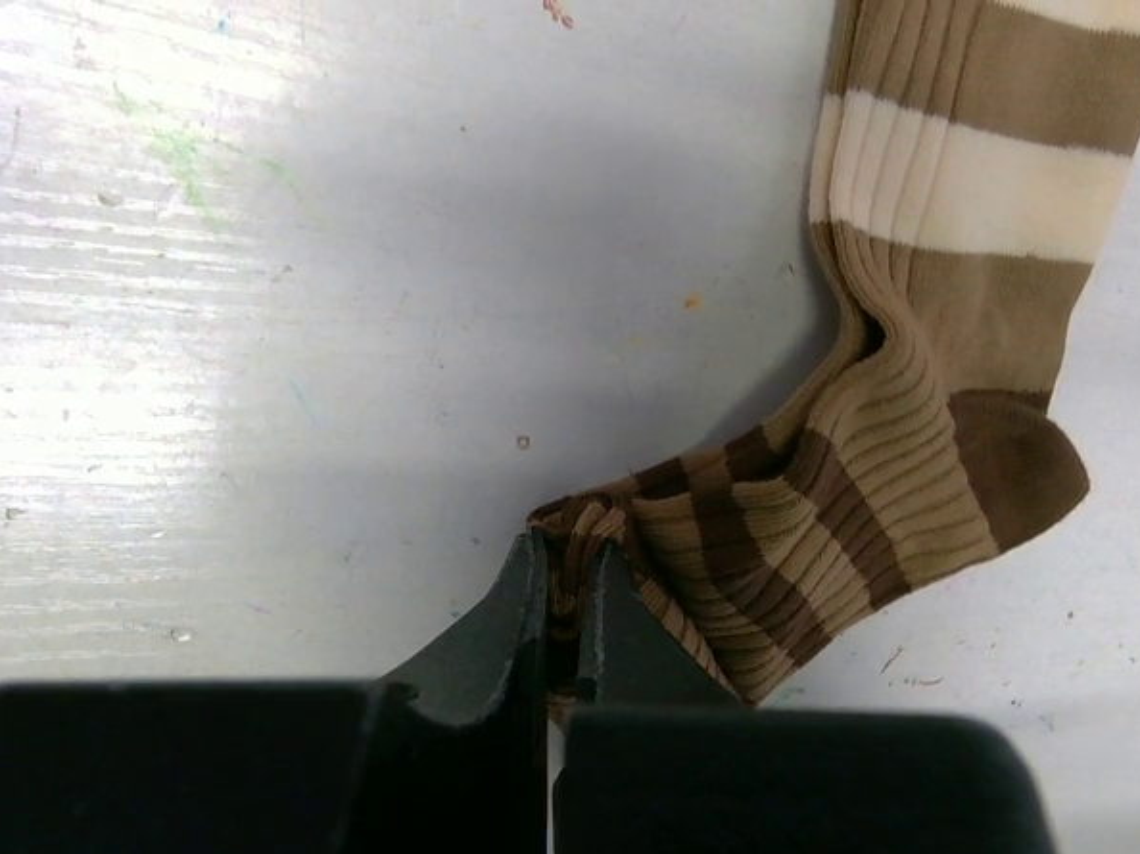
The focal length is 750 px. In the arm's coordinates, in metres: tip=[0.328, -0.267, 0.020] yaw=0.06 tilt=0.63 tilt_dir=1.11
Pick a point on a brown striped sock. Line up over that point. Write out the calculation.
Brown striped sock: pixel (981, 125)
Going straight down, the gripper lands at: (563, 531)
Offset right in the image ≈ 0.087 m
Offset up in the image ≈ 0.081 m
Image right, in the arm's axes = (cos(yaw), sin(yaw)) = (cos(0.06), sin(0.06)) = (0.998, 0.060)
Image up, in the arm's axes = (-sin(yaw), cos(yaw)) = (-0.060, 0.998)
Move = offset right · image right + offset up · image up = 0.087 · (0.998, 0.060) + 0.081 · (-0.060, 0.998) = (0.082, 0.086) m
Target = tip + move = (0.328, -0.267) + (0.082, 0.086) = (0.410, -0.181) m
Distance to move = √(0.082² + 0.086²) = 0.119 m
Lined up before moving (within 0.02 m)? 0.119 ≥ 0.02, so no
